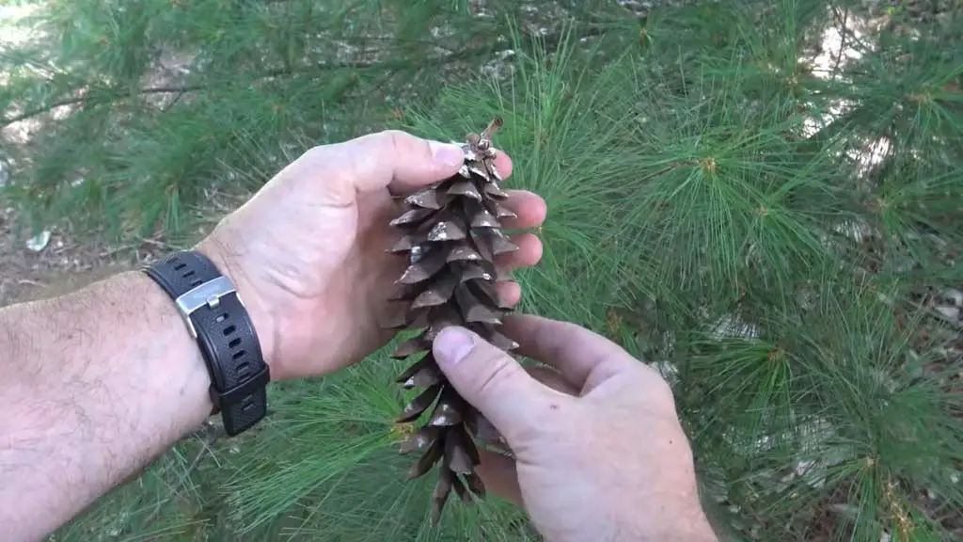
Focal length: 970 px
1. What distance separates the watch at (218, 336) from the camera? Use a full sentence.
The distance from the camera to the watch at (218, 336) is 0.372 metres.
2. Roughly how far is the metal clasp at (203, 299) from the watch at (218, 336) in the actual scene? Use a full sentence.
The metal clasp at (203, 299) and the watch at (218, 336) sit about 0.016 metres from each other.
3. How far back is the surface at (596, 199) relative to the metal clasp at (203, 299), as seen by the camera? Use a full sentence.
How much farther the surface at (596, 199) is than the metal clasp at (203, 299) from the camera: 0.077 metres.
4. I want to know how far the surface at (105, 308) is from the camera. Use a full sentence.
From the viewpoint of this photo, the surface at (105, 308) is 0.380 metres away.
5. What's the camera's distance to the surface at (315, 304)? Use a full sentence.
In this image, the depth of the surface at (315, 304) is roughly 0.406 metres.
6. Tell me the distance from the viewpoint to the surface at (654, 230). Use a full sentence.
Relative to the camera, the surface at (654, 230) sits at a depth of 0.448 metres.
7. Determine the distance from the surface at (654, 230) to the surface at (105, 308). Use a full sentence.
The 3D distance between the surface at (654, 230) and the surface at (105, 308) comes to 0.239 metres.
